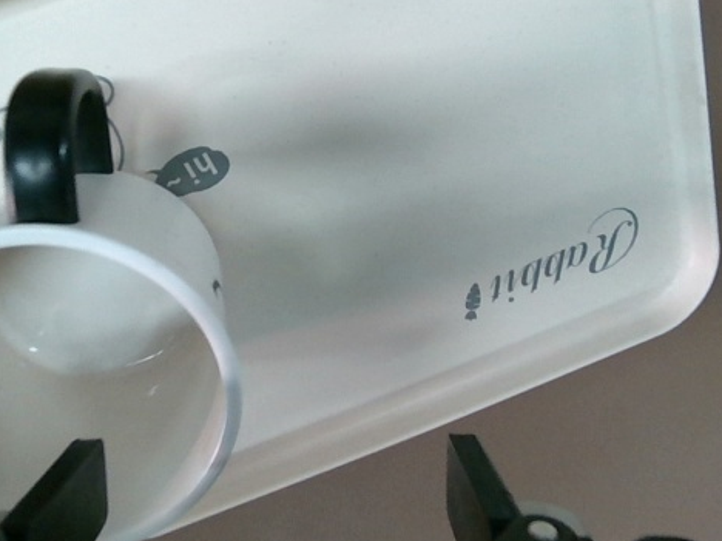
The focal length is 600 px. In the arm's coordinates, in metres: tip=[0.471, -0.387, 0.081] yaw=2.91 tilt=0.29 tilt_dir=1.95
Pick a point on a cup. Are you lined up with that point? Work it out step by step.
Cup: pixel (33, 358)
Spot straight below the gripper: (254, 312)
Offset right in the picture ≈ -0.086 m
Offset up in the picture ≈ -0.009 m
Picture right, in the arm's axes = (cos(yaw), sin(yaw)) = (cos(2.91), sin(2.91)) = (-0.973, 0.230)
Picture up, in the arm's axes = (-sin(yaw), cos(yaw)) = (-0.230, -0.973)
Move = offset right × picture right + offset up × picture up = -0.086 × (-0.973, 0.230) + (-0.009) × (-0.230, -0.973) = (0.086, -0.011) m
Target = tip + move = (0.471, -0.387) + (0.086, -0.011) = (0.557, -0.398) m
Distance to move = √(0.086² + (-0.011)²) = 0.087 m
Lined up (within 0.02 m)? 0.087 ≥ 0.02, so no
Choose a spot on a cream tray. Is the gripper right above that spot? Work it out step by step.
Cream tray: pixel (466, 79)
Spot straight below the gripper: (254, 312)
Offset right in the picture ≈ 0.088 m
Offset up in the picture ≈ 0.090 m
Picture right, in the arm's axes = (cos(yaw), sin(yaw)) = (cos(2.91), sin(2.91)) = (-0.973, 0.230)
Picture up, in the arm's axes = (-sin(yaw), cos(yaw)) = (-0.230, -0.973)
Move = offset right × picture right + offset up × picture up = 0.088 × (-0.973, 0.230) + 0.090 × (-0.230, -0.973) = (-0.106, -0.067) m
Target = tip + move = (0.471, -0.387) + (-0.106, -0.067) = (0.365, -0.454) m
Distance to move = √((-0.106)² + (-0.067)²) = 0.125 m
Lined up (within 0.02 m)? 0.125 ≥ 0.02, so no
